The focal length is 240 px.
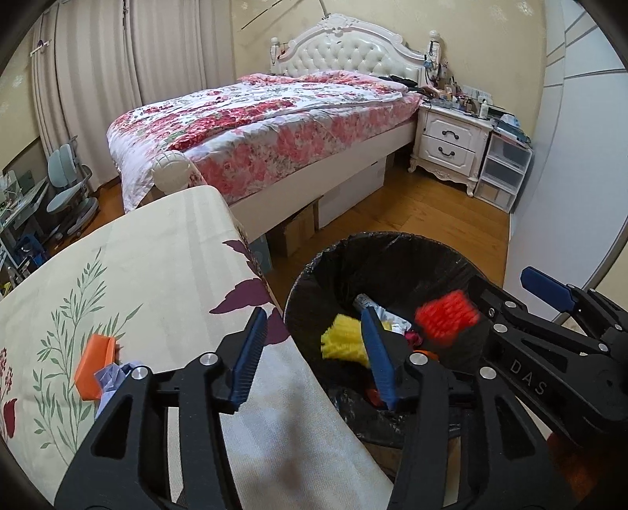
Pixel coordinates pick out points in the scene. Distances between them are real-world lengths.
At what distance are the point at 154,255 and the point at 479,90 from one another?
220.7 centimetres

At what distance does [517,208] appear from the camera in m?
1.24

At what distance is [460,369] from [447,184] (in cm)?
172.8

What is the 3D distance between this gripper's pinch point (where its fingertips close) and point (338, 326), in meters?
0.15

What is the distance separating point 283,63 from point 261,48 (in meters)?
0.53

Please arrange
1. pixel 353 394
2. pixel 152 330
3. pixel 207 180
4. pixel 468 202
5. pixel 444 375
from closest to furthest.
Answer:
pixel 444 375, pixel 152 330, pixel 353 394, pixel 207 180, pixel 468 202

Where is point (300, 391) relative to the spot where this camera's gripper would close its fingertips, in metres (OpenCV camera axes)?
(-0.009, 0.051, 0.002)

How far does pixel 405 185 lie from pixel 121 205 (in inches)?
92.23

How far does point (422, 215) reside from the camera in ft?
4.30

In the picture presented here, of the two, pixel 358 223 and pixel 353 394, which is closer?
pixel 353 394

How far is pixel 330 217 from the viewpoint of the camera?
1.25m

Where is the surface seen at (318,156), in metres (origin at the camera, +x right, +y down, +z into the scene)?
(0.013, -0.364, 0.861)

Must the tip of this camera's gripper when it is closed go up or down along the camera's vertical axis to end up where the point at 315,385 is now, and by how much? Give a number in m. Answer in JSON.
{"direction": "down", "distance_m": 0.049}

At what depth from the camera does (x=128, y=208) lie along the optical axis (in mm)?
455

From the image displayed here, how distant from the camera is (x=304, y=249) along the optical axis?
1129mm

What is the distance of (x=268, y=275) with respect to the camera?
1.02 metres

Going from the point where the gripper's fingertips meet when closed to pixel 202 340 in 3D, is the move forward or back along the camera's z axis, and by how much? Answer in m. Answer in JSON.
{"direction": "forward", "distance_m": 0.021}

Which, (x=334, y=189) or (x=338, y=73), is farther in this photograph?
(x=338, y=73)

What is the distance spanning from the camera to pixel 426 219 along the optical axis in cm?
128.4

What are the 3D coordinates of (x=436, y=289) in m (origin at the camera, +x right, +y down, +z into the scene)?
(0.177, 0.052, 0.319)

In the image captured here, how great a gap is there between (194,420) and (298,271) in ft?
3.24

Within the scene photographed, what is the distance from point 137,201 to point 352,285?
0.52 m

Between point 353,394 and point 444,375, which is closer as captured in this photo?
point 444,375

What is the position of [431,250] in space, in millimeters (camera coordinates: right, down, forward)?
(165, -5, 317)

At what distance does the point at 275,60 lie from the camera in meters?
2.17

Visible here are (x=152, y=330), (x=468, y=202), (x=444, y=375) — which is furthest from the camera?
(x=468, y=202)

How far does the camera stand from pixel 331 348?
0.26m
